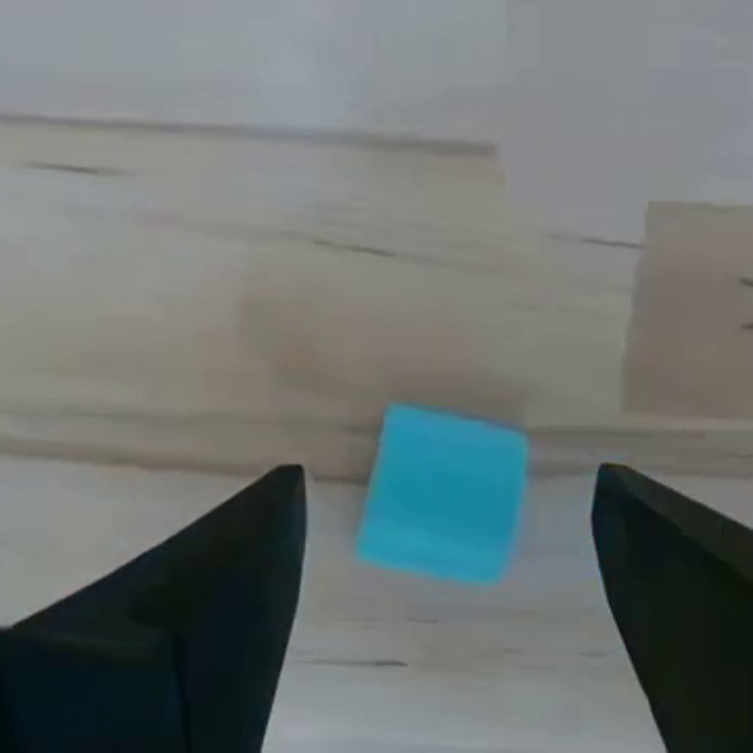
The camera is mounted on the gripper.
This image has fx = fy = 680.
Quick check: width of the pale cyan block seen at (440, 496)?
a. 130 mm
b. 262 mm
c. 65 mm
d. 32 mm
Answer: d.
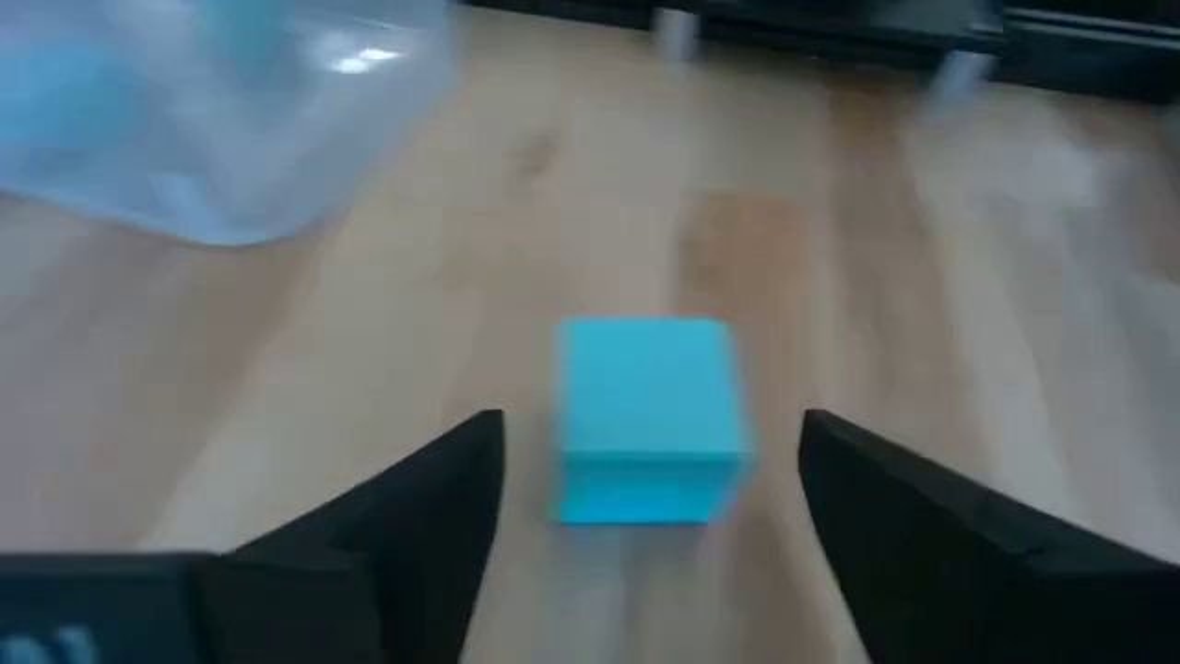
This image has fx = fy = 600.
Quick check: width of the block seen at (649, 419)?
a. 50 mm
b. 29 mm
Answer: b.
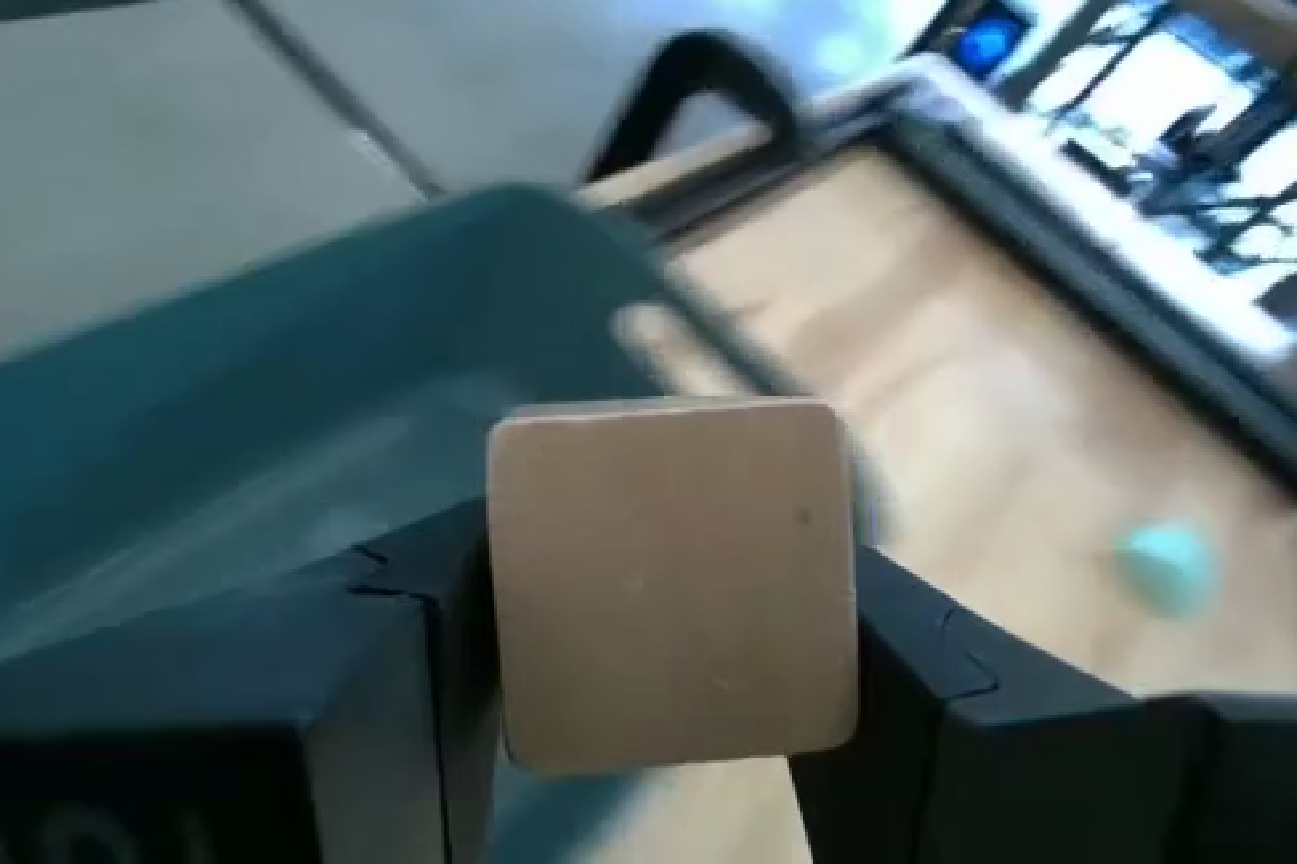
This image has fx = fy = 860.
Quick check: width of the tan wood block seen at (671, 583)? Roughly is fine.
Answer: 31 mm
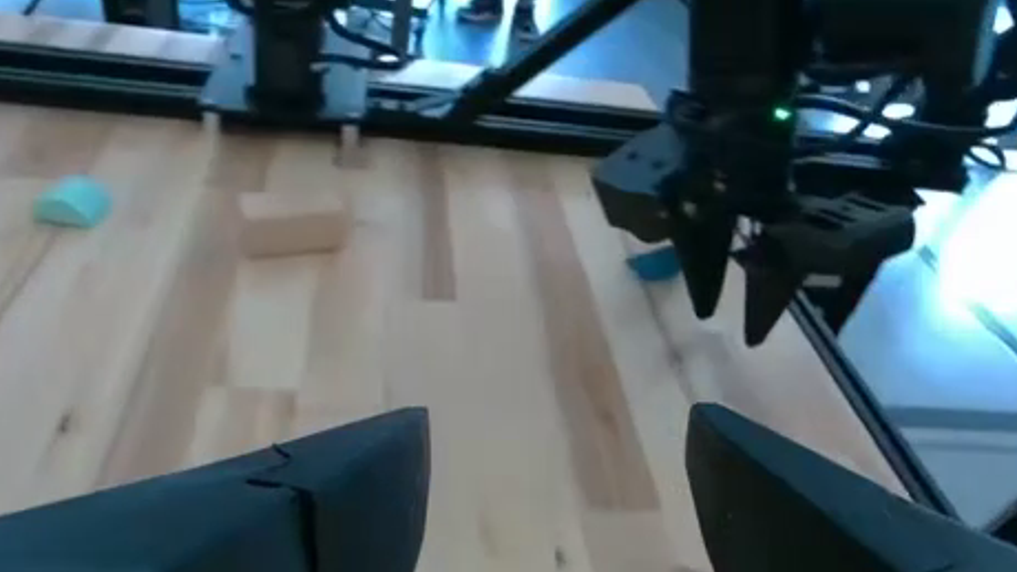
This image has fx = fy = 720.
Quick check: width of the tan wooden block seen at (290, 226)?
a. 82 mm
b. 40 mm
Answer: b.
